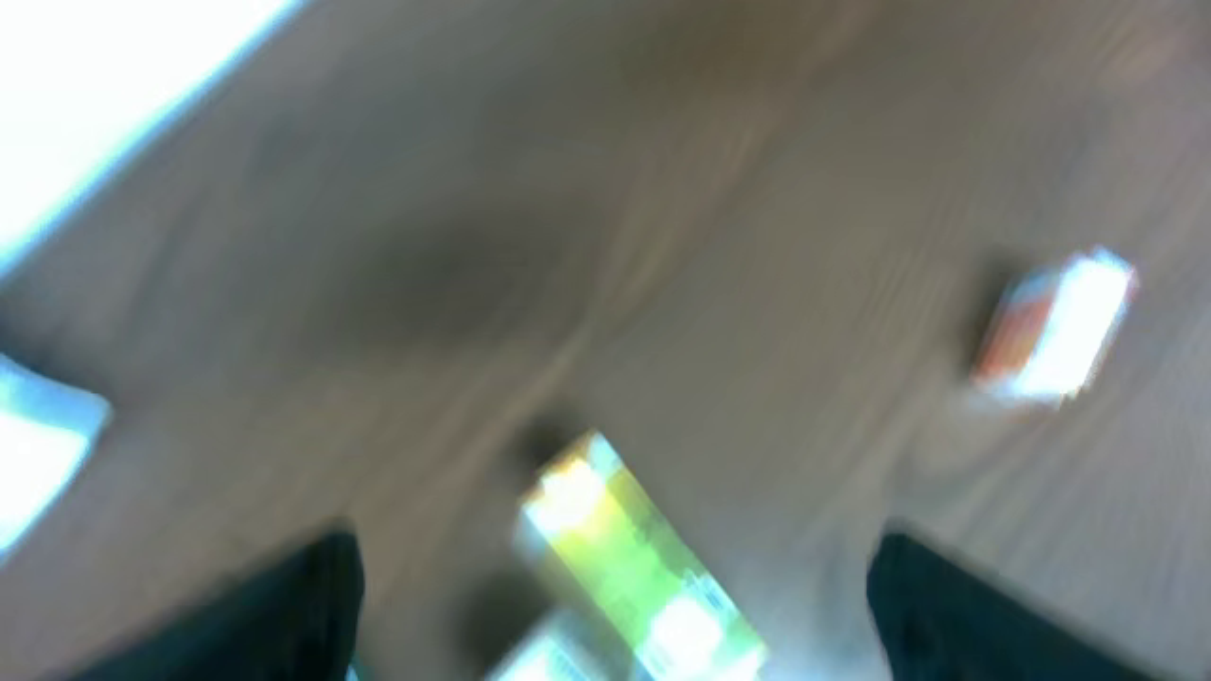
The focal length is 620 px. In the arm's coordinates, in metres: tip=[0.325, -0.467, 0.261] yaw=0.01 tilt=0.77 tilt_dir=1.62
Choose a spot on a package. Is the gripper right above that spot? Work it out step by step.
Package: pixel (598, 541)
Spot straight below the gripper: (616, 546)
Error right in the image ≈ -0.008 m
Error up in the image ≈ 0.002 m
Image right, in the arm's axes = (cos(yaw), sin(yaw)) = (cos(0.01), sin(0.01)) = (1.000, 0.010)
Image up, in the arm's axes = (-sin(yaw), cos(yaw)) = (-0.010, 1.000)
Move = error right · image right + error up · image up = -0.008 · (1.000, 0.010) + 0.002 · (-0.010, 1.000) = (-0.008, 0.002) m
Goal = tip + move = (0.325, -0.467) + (-0.008, 0.002) = (0.317, -0.465) m
Distance to move = √((-0.008)² + 0.002²) = 0.008 m
Lined up (within 0.02 m)? 0.008 < 0.02, so yes
